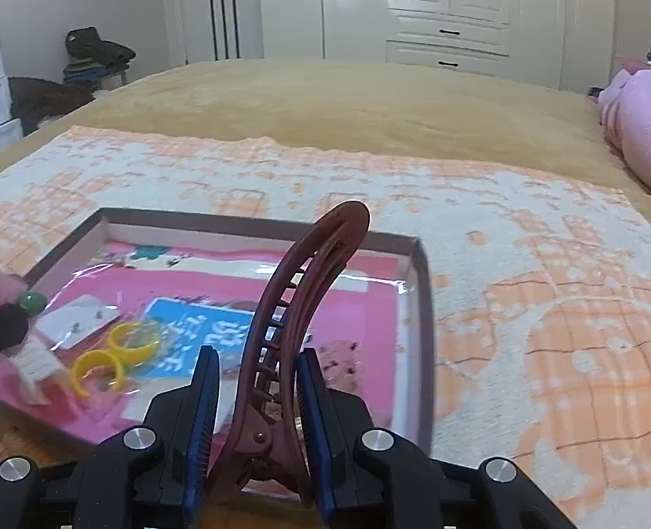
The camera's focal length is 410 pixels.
The range from the camera to the spot at (397,205) is 44 cm.
Relative to the camera, the spot at (501,5) is deeper than the spot at (180,165) by 147 cm.
Along the camera's viewing axis, the spot at (487,143) is 69 cm out.
The segment joining the spot at (487,143) and the spot at (397,205) has a length of 37 cm.
Of the spot at (498,173) and the spot at (207,332), the more distant from the viewpoint is the spot at (498,173).
The scene depth at the spot at (286,131) is 67 cm.
